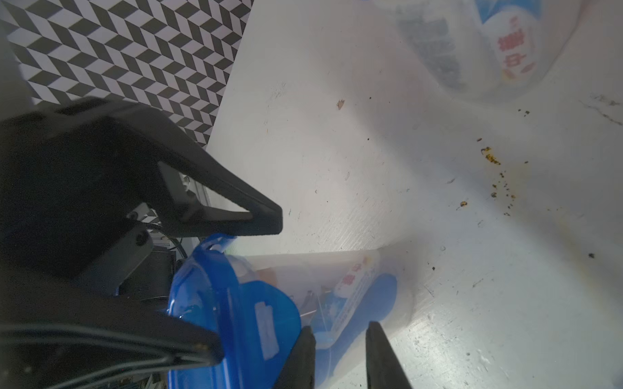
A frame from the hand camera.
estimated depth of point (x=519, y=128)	5.3 inches
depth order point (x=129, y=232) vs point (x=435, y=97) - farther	point (x=435, y=97)
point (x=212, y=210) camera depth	5.2 inches
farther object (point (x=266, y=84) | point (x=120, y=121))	point (x=266, y=84)
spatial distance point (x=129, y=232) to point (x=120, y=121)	2.1 inches
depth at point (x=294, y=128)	12.0 inches
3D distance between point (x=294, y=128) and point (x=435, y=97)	6.9 inches
